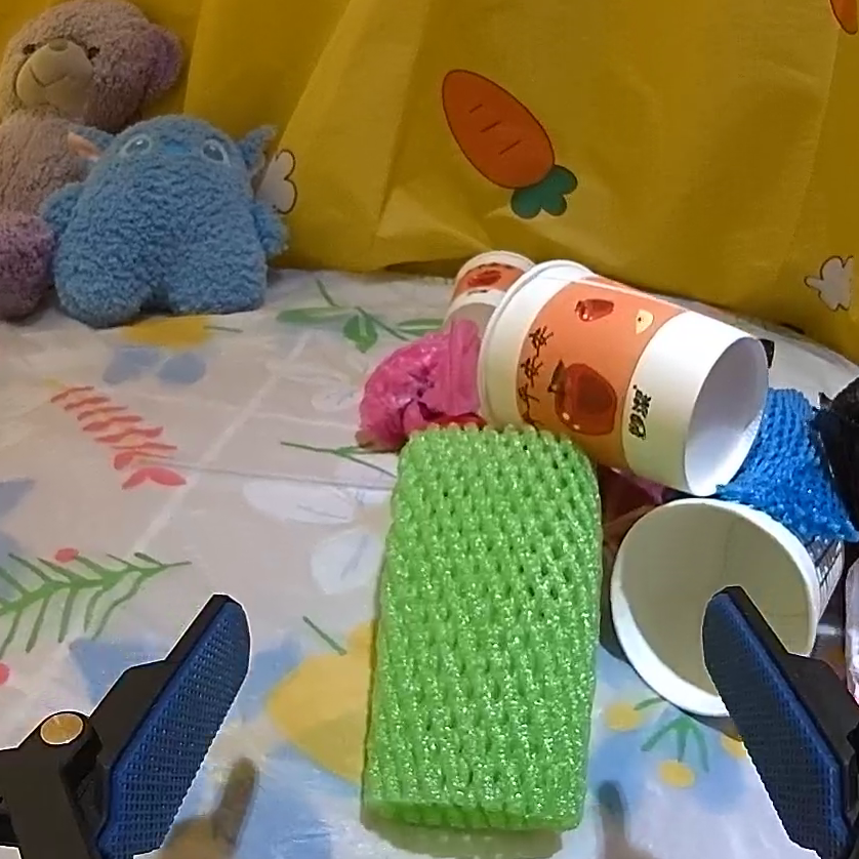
Is this statement false or true: the orange-printed paper cup at (657, 386) is not to the right of the purple teddy bear at (82, 72)? Return JSON. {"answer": "false"}
If x-coordinates increased from the right edge toward the left edge, would the blue plush toy at (167, 225) have a lower x-coordinate than the orange-printed paper cup at (657, 386)? Return JSON. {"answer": "no"}
If this photo were turned upside down, which would then appear lower in it: the blue plush toy at (167, 225) or the purple teddy bear at (82, 72)? Return JSON. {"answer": "the purple teddy bear"}
Taking the top-left corner as the origin, which would have the minimum y pixel coordinate, the orange-printed paper cup at (657, 386) or the blue plush toy at (167, 225)? Return JSON. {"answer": "the blue plush toy"}
If a point cloud filter discards everything beyond a cutoff distance, which of the blue plush toy at (167, 225) or the orange-printed paper cup at (657, 386) could survive while the other is cut? Return JSON. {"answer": "the orange-printed paper cup"}
